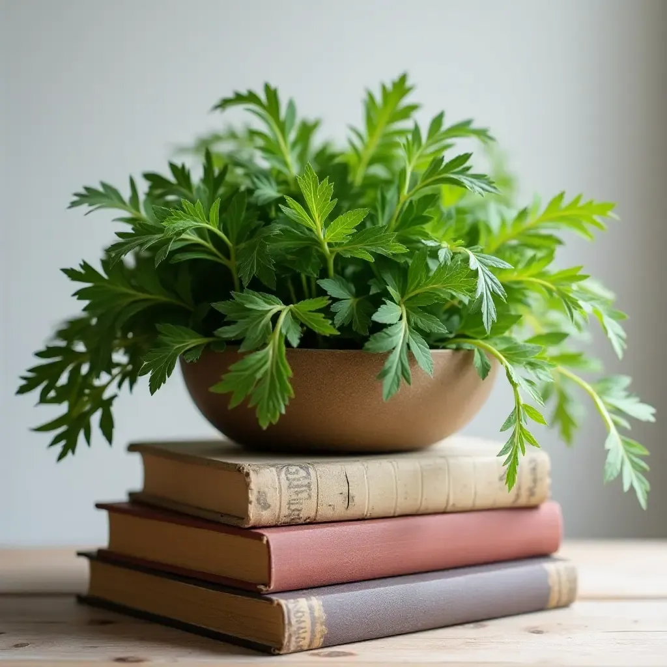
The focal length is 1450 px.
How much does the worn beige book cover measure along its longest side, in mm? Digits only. 207
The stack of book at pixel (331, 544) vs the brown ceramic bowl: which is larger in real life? stack of book
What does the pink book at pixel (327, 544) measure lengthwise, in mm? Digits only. 226
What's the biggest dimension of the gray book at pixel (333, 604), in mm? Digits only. 241
